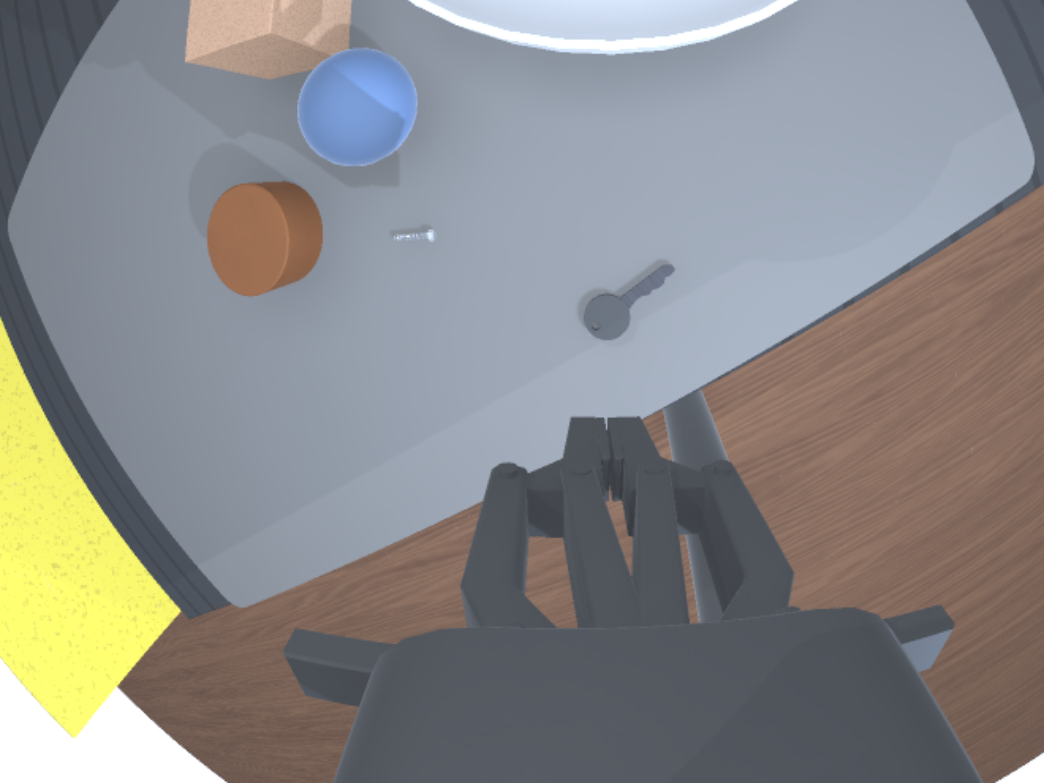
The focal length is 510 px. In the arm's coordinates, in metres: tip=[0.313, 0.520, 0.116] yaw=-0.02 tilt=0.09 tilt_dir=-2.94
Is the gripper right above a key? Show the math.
Key: at (619, 307)
Where the gripper would land: (610, 339)
Offset right in the picture ≈ 0.004 m
Offset up in the picture ≈ 0.015 m
Picture right, in the arm's axes = (cos(yaw), sin(yaw)) = (cos(-0.02), sin(-0.02)) = (1.000, -0.020)
Picture up, in the arm's axes = (-sin(yaw), cos(yaw)) = (0.020, 1.000)
Move = offset right × picture right + offset up × picture up = 0.004 × (1.000, -0.020) + 0.015 × (0.020, 1.000) = (0.004, 0.015) m
New position = tip + move = (0.313, 0.520) + (0.004, 0.015) = (0.317, 0.535) m
Distance to move = √(0.004² + 0.015²) = 0.016 m
Lined up (within 0.02 m)? 0.016 < 0.02, so yes
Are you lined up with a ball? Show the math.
Ball: at (356, 106)
Where the gripper would land: (610, 339)
Offset right in the picture ≈ -0.092 m
Offset up in the picture ≈ 0.100 m
Picture right, in the arm's axes = (cos(yaw), sin(yaw)) = (cos(-0.02), sin(-0.02)) = (1.000, -0.020)
Picture up, in the arm's axes = (-sin(yaw), cos(yaw)) = (0.020, 1.000)
Move = offset right × picture right + offset up × picture up = -0.092 × (1.000, -0.020) + 0.100 × (0.020, 1.000) = (-0.090, 0.102) m
New position = tip + move = (0.313, 0.520) + (-0.090, 0.102) = (0.223, 0.622) m
Distance to move = √((-0.090)² + 0.102²) = 0.136 m
Lined up (within 0.02 m)? 0.136 ≥ 0.02, so no
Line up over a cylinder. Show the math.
Cylinder: at (263, 236)
Where the gripper would land: (610, 339)
Offset right in the picture ≈ -0.153 m
Offset up in the picture ≈ 0.054 m
Picture right, in the arm's axes = (cos(yaw), sin(yaw)) = (cos(-0.02), sin(-0.02)) = (1.000, -0.020)
Picture up, in the arm's axes = (-sin(yaw), cos(yaw)) = (0.020, 1.000)
Move = offset right × picture right + offset up × picture up = -0.153 × (1.000, -0.020) + 0.054 × (0.020, 1.000) = (-0.152, 0.057) m
New position = tip + move = (0.313, 0.520) + (-0.152, 0.057) = (0.161, 0.577) m
Distance to move = √((-0.152)² + 0.057²) = 0.162 m
Already lined up (within 0.02 m)? 0.162 ≥ 0.02, so no
